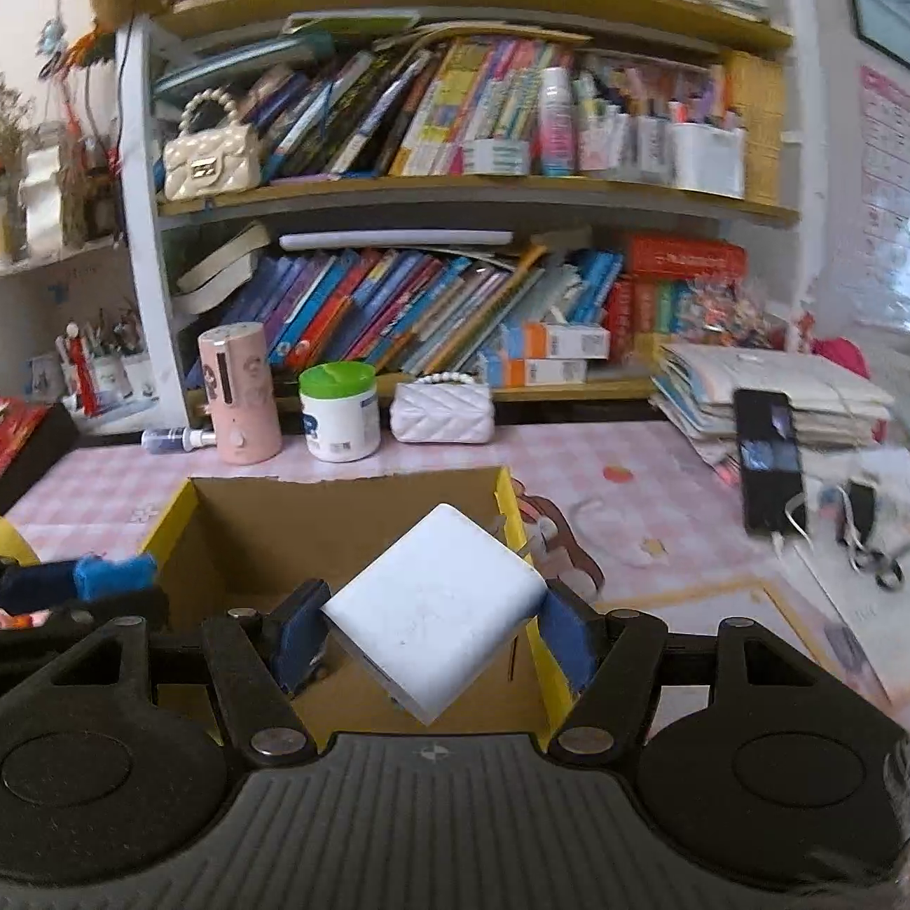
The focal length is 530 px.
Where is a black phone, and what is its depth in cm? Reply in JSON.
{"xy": [766, 462], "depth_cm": 46.0}
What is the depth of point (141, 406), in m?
0.809
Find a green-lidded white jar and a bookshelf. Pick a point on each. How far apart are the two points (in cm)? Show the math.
Green-lidded white jar: pixel (338, 410), depth: about 59.2 cm
Bookshelf: pixel (450, 189), depth: about 61.1 cm
Difference across the image: about 32.1 cm
Depth difference = 61.1 - 59.2 = 1.9 cm
Distance = sqrt(difference across the image^2 + depth difference^2) = sqrt(32.1^2 + 1.9^2) = 32.2 cm
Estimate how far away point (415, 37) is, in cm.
51.7
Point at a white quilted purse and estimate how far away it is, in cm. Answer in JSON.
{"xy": [443, 417], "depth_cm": 62.9}
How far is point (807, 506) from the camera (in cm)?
44.1
